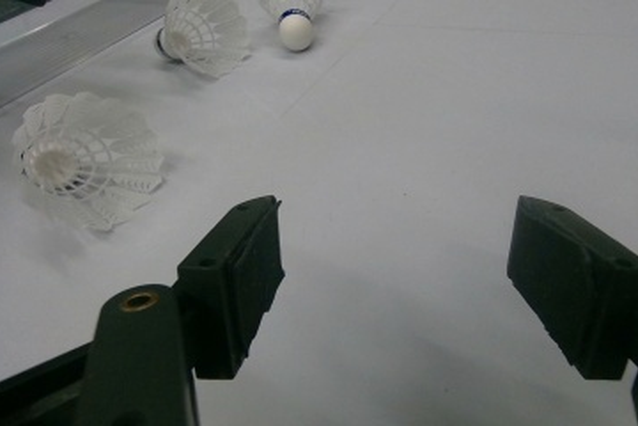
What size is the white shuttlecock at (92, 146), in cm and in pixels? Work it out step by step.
Real size ≈ 6.1 cm
Edge pixels: (53, 215), (119, 101)
Size in the image = sqrt((119 - 53)^2 + (215 - 101)^2) = 132 px
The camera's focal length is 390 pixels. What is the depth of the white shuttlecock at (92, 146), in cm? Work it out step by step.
Depth = focal length * real size / size in the image = 390 * 6.1 / 132 = 18.0 cm
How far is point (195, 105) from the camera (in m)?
0.263
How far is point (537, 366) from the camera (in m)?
0.118
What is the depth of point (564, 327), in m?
0.079
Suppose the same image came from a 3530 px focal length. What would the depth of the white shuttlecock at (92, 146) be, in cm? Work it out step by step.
Depth = focal length * real size / size in the image = 3530 * 6.1 / 132 = 163.1 cm
